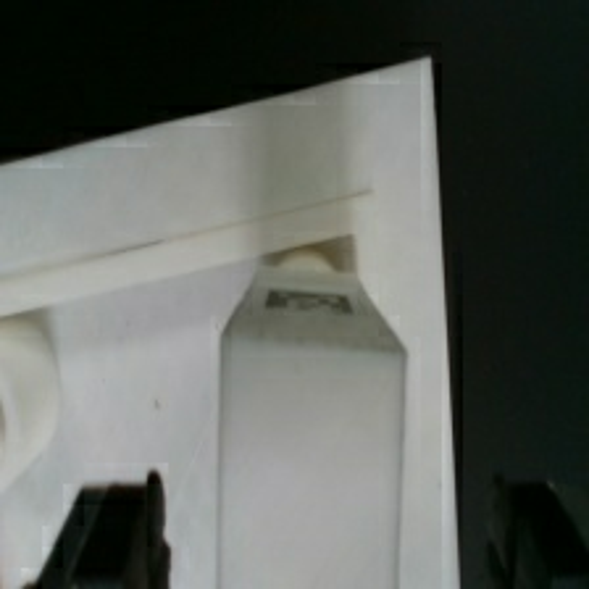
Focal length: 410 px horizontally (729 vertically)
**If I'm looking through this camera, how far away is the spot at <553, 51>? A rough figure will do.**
About 150 millimetres

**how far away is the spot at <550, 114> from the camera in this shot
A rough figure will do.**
About 152 millimetres

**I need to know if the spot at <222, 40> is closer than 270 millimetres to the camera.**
Yes

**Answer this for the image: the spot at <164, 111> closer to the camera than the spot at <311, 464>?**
No

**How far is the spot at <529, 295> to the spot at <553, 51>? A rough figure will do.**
About 51 millimetres

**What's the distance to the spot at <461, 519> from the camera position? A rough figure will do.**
About 167 millimetres

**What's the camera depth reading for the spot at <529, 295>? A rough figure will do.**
About 158 millimetres

